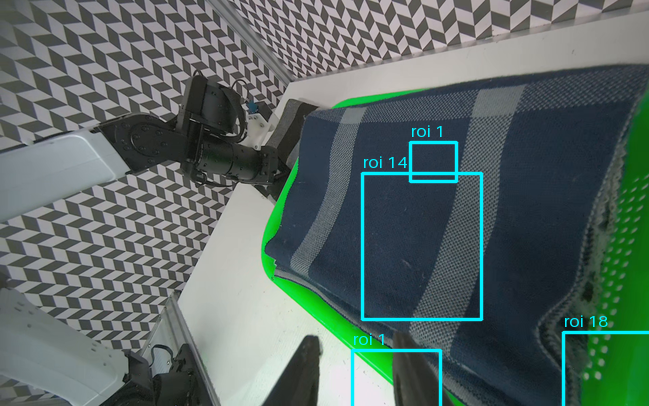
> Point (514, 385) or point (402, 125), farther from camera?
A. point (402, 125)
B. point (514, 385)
A. point (402, 125)
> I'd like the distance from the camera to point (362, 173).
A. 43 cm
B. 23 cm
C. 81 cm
B. 23 cm
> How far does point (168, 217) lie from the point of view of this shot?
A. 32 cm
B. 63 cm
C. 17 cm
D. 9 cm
B. 63 cm
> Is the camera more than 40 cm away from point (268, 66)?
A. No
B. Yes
B. Yes
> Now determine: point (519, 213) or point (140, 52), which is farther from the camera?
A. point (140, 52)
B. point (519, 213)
A. point (140, 52)
